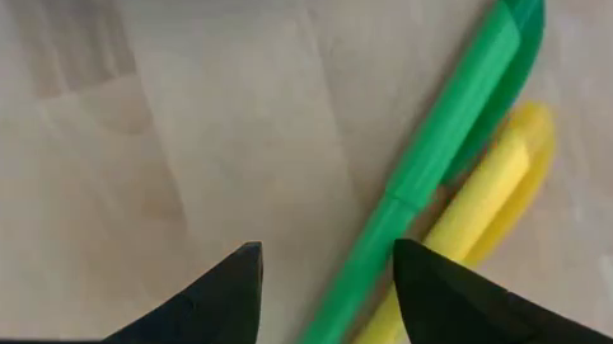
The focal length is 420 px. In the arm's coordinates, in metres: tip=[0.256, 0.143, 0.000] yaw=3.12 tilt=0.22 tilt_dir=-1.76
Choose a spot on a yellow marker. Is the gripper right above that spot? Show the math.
Yellow marker: pixel (494, 189)
Spot straight below the gripper: (320, 241)
Error right in the picture ≈ 0.046 m
Error up in the picture ≈ 0.017 m
Picture right, in the arm's axes = (cos(yaw), sin(yaw)) = (cos(3.12), sin(3.12)) = (-1.000, 0.022)
Picture up, in the arm's axes = (-sin(yaw), cos(yaw)) = (-0.022, -1.000)
Move = error right · picture right + error up · picture up = 0.046 · (-1.000, 0.022) + 0.017 · (-0.022, -1.000) = (-0.046, -0.016) m
Goal = tip + move = (0.256, 0.143) + (-0.046, -0.016) = (0.210, 0.127) m
Distance to move = √((-0.046)² + (-0.016)²) = 0.049 m
Lined up (within 0.02 m)? 0.049 ≥ 0.02, so no
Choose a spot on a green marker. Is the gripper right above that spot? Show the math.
Green marker: pixel (449, 146)
Spot straight below the gripper: (320, 241)
Error right in the picture ≈ 0.031 m
Error up in the picture ≈ 0.029 m
Picture right, in the arm's axes = (cos(yaw), sin(yaw)) = (cos(3.12), sin(3.12)) = (-1.000, 0.022)
Picture up, in the arm's axes = (-sin(yaw), cos(yaw)) = (-0.022, -1.000)
Move = error right · picture right + error up · picture up = 0.031 · (-1.000, 0.022) + 0.029 · (-0.022, -1.000) = (-0.032, -0.028) m
Goal = tip + move = (0.256, 0.143) + (-0.032, -0.028) = (0.224, 0.115) m
Distance to move = √((-0.032)² + (-0.028)²) = 0.043 m
Lined up (within 0.02 m)? 0.043 ≥ 0.02, so no
